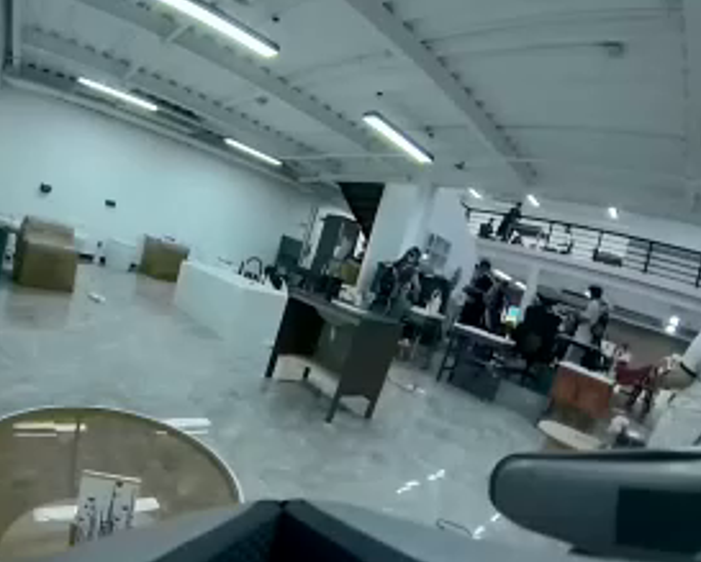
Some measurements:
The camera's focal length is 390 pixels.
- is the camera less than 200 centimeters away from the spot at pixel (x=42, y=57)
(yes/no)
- no
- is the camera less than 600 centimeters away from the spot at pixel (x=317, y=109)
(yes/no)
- yes
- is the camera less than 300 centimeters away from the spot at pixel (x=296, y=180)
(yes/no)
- no
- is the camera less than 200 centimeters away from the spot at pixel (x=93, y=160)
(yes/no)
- no
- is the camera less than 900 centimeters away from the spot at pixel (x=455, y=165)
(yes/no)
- yes
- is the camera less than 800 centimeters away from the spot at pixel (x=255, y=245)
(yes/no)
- yes
